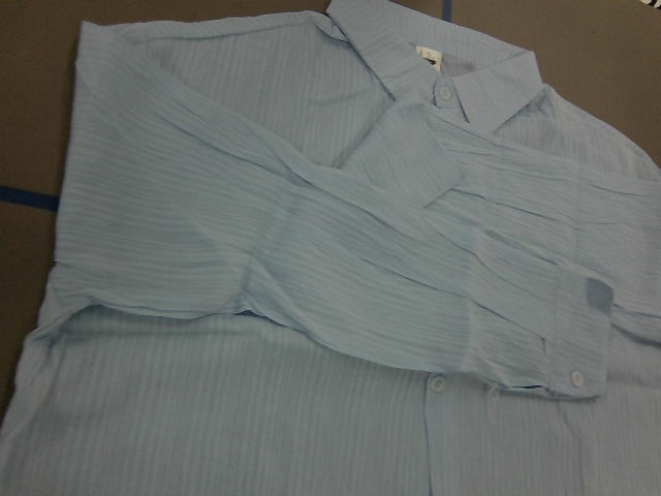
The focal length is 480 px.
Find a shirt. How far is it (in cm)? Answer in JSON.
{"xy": [308, 417], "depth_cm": 32.0}
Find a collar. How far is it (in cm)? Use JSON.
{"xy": [503, 83], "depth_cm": 45.4}
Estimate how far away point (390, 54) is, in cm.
42.2
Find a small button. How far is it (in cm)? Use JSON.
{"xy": [576, 377], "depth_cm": 39.0}
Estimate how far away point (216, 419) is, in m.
0.303
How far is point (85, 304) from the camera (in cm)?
28.7
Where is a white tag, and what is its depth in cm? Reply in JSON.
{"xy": [435, 57], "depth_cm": 44.0}
